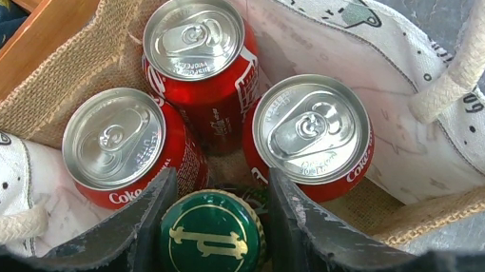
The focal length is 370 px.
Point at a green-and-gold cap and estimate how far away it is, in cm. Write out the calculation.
Location: (211, 245)
Opposite edges: (159, 246), (264, 246)
Span in the image = 264 - 159 = 105 px
Physical span ≈ 2.9 cm
Depth = focal length * physical span / span in the image = 370 * 2.9 / 105 = 10.2 cm
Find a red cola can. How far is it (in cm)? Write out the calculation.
Location: (125, 134)
Opposite edges: (64, 158), (191, 133)
Span in the image = sqrt((191 - 64)^2 + (158 - 133)^2) = 129 px
Physical span ≈ 6.3 cm
Depth = focal length * physical span / span in the image = 370 * 6.3 / 129 = 18.1 cm
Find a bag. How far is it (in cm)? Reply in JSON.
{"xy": [429, 167], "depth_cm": 17.5}
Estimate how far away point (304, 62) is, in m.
0.21
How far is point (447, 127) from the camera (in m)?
0.15
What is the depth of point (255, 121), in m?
0.18
